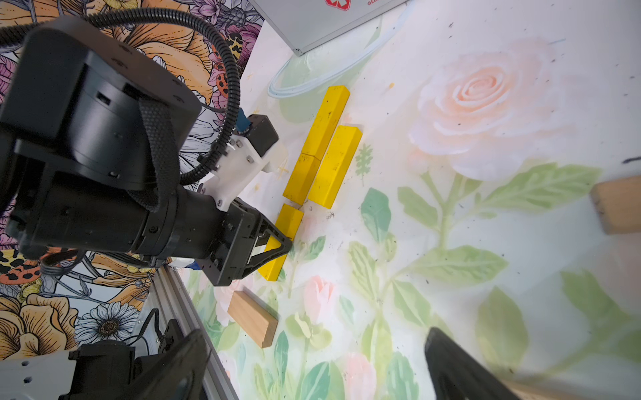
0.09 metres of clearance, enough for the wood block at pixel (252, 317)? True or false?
True

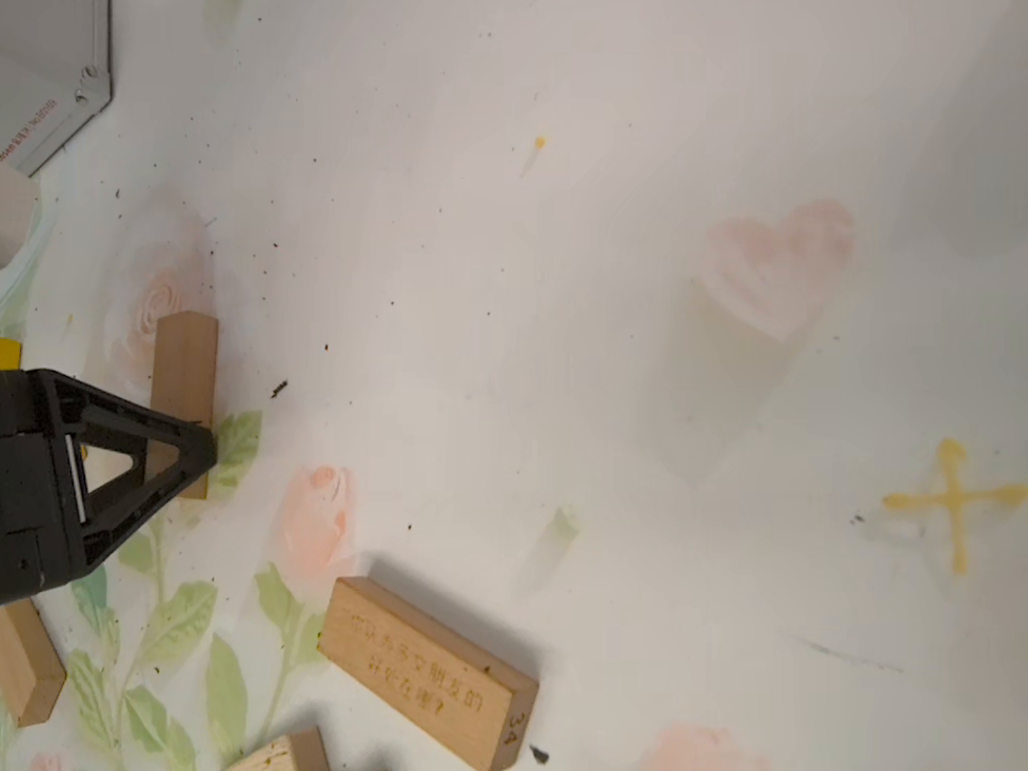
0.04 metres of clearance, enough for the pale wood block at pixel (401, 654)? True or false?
True

